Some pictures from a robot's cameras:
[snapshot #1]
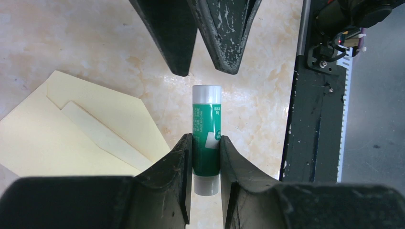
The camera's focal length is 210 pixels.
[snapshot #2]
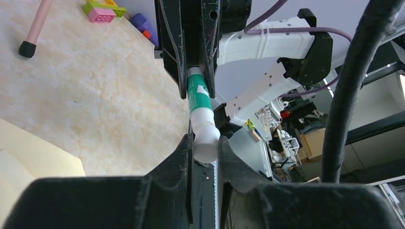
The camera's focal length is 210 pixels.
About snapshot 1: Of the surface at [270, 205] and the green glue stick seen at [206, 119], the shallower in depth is the surface at [270, 205].
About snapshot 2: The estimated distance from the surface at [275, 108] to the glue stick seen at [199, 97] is 1.465m.
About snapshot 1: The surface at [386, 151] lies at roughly 0.430m from the camera.
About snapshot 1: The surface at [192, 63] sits 0.332m from the camera.
